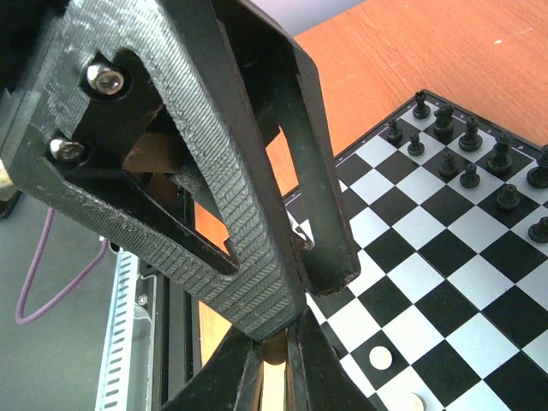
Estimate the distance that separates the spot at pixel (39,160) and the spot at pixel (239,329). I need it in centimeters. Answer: 6.2 cm
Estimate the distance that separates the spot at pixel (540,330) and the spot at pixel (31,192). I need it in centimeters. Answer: 28.9 cm
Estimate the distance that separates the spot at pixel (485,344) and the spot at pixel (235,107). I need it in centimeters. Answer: 25.1 cm
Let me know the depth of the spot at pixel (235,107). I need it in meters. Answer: 0.067 m
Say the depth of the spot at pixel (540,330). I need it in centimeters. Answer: 22.0 cm
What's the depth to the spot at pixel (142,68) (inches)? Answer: 2.8 in
